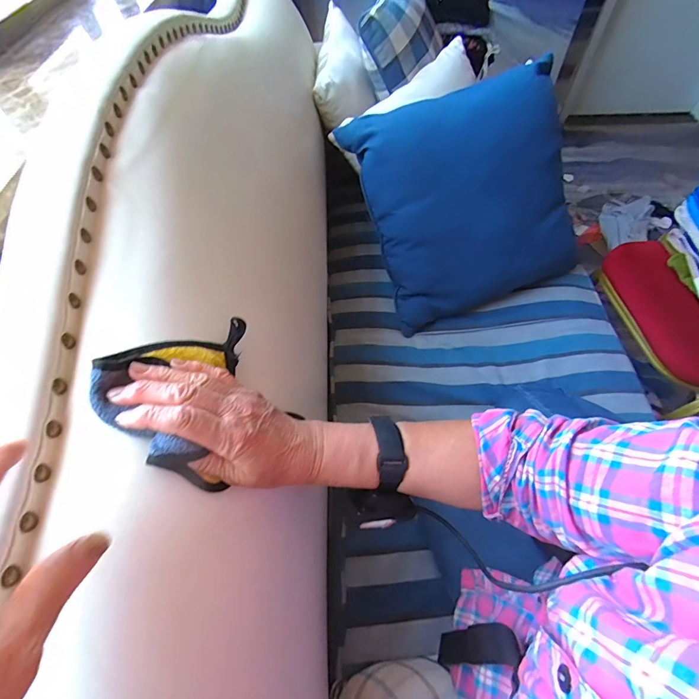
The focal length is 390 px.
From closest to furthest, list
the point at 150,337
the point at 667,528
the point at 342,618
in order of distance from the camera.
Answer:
the point at 667,528
the point at 150,337
the point at 342,618

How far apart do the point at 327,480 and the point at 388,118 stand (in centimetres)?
74.1

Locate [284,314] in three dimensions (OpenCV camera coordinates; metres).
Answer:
(-0.138, -0.073, 0.819)

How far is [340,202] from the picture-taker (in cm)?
130.6

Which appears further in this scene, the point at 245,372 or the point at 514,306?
the point at 514,306

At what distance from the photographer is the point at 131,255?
36.0 cm

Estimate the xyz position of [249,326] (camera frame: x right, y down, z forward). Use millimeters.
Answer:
(-200, -46, 776)

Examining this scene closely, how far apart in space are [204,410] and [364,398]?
1.696ft

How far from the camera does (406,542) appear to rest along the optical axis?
2.115ft

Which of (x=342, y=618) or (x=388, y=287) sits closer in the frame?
(x=342, y=618)

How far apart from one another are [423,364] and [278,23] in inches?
39.23

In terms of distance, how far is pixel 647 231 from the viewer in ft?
5.952

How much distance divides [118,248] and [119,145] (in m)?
0.127

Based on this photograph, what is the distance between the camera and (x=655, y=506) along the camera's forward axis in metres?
0.238

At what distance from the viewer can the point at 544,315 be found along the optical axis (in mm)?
905

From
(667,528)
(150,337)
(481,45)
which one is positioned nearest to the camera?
(667,528)

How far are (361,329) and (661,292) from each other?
0.698 meters

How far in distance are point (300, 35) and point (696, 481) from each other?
1351 millimetres

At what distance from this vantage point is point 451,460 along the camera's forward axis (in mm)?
360

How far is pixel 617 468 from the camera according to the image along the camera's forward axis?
27.4 centimetres

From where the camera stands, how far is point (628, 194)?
1.870 meters

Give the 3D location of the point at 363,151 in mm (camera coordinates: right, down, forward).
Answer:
(28, -404, 793)

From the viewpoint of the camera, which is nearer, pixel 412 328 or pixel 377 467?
pixel 377 467
